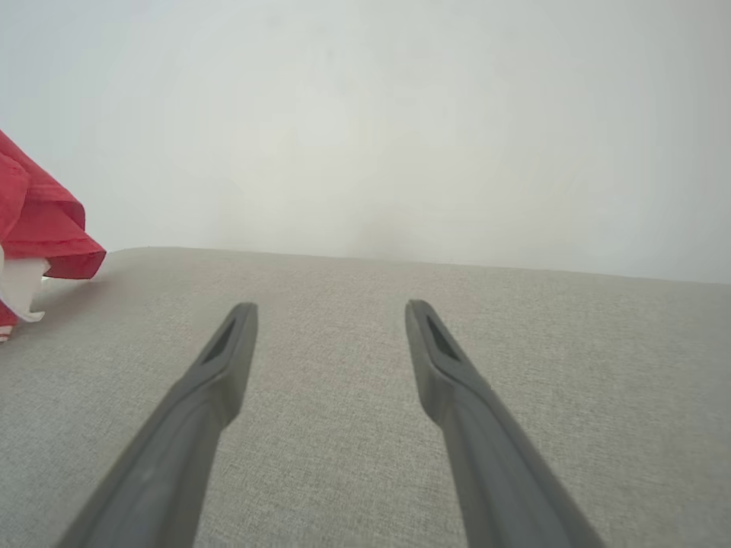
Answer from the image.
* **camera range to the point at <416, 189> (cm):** 56.4
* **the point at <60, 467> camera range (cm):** 21.2
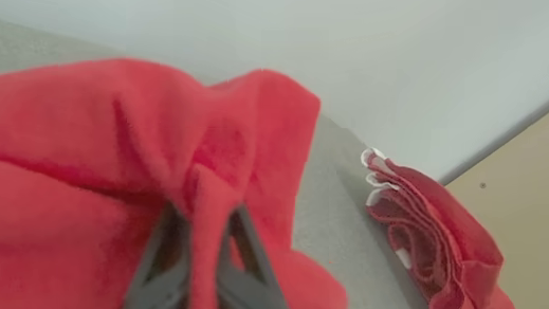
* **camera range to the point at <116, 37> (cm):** 51.5
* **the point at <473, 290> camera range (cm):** 40.3
